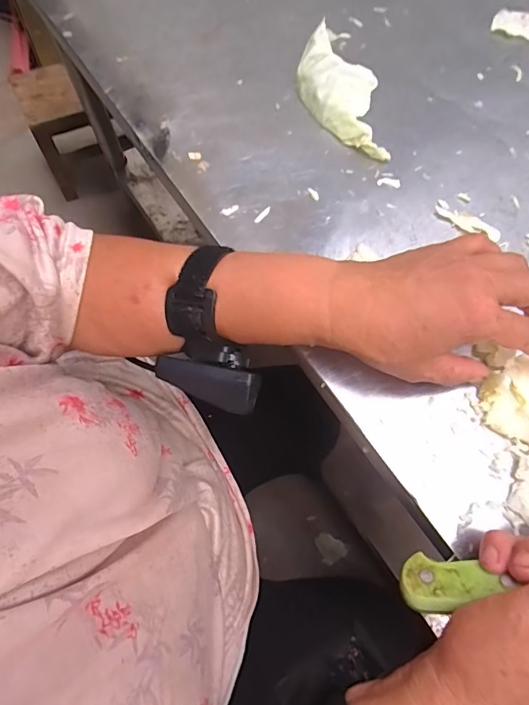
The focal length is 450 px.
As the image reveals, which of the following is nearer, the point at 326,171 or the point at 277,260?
the point at 277,260

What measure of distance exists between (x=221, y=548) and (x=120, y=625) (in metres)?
0.17

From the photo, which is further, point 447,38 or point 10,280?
point 447,38

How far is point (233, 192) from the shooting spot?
1.251 ft

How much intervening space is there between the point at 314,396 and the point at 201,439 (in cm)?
23.0

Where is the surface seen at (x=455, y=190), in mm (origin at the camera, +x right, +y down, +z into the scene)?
(166, -141, 392)

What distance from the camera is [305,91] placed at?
0.42m

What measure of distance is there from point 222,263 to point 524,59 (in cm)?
43.4

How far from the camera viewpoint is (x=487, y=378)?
1.007 ft

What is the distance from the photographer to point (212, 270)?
0.28 metres

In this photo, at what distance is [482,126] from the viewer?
16.90 inches

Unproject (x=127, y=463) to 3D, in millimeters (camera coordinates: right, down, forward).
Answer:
(-84, 68, 276)

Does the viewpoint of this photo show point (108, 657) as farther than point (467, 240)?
No

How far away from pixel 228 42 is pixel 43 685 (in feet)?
1.73

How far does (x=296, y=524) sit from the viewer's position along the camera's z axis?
1002mm

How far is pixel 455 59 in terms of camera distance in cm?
46.6

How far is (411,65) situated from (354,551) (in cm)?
88.9

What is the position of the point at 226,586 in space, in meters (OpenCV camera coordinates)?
(-0.033, 0.207, 0.397)

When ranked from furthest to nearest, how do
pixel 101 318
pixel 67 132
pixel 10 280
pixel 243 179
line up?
pixel 67 132 → pixel 243 179 → pixel 101 318 → pixel 10 280

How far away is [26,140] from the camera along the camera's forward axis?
4.964 ft

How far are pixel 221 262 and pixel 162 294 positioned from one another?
4.2 cm

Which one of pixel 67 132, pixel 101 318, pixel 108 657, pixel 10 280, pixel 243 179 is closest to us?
pixel 108 657

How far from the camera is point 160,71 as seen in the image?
42.8cm
